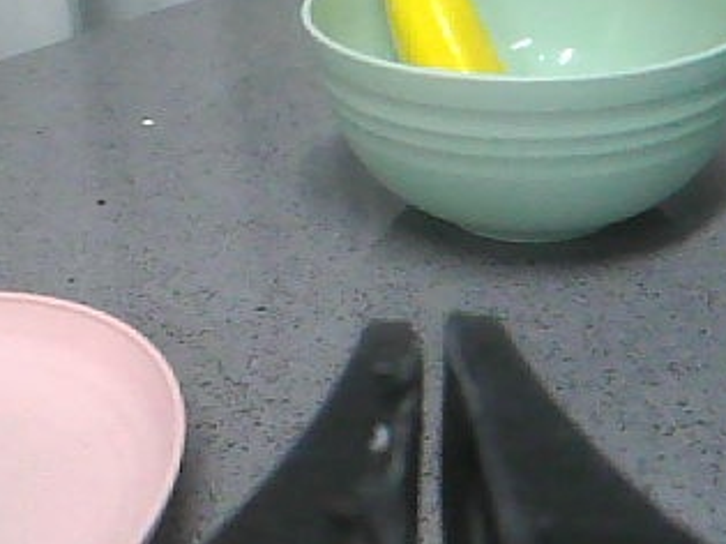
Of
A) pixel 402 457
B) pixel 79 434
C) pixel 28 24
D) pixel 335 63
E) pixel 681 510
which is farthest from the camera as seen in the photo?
pixel 28 24

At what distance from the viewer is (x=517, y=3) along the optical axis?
55.8 centimetres

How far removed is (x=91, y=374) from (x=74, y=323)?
0.022m

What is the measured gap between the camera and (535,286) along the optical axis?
454 mm

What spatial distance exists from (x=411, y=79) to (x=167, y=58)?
34.9 cm

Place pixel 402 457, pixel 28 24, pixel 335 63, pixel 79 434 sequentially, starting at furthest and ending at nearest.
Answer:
pixel 28 24 > pixel 335 63 > pixel 79 434 > pixel 402 457

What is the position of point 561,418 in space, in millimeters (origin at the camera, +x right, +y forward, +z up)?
(16, 92, -12)

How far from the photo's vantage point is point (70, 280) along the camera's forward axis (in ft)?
1.579

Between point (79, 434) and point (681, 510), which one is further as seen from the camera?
point (79, 434)

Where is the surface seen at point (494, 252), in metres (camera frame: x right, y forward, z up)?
(0.055, 0.479, 0.008)

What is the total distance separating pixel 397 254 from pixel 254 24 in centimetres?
34.2

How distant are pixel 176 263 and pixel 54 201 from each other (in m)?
0.093

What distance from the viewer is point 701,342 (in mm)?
416

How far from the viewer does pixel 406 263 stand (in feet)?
1.562

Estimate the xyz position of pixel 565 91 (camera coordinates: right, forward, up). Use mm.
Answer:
(70, 383, 62)

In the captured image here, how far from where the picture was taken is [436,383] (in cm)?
10.4

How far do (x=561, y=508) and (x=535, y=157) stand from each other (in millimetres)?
332

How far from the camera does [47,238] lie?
514 mm

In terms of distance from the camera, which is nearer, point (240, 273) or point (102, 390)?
point (102, 390)

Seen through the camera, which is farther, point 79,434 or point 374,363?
point 79,434

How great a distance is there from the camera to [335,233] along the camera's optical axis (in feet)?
1.644

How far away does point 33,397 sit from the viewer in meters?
0.397

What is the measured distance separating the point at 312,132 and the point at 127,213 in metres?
0.116
